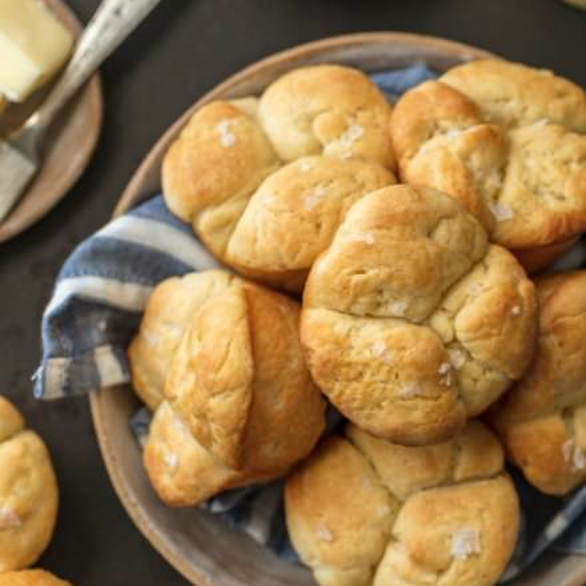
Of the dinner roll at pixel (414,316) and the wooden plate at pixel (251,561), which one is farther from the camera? the wooden plate
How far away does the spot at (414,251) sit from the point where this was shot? 47.0 cm
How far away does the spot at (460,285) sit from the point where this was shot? 48.1 cm
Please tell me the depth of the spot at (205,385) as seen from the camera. 48.2 cm
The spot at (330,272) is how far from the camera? 47.0 cm
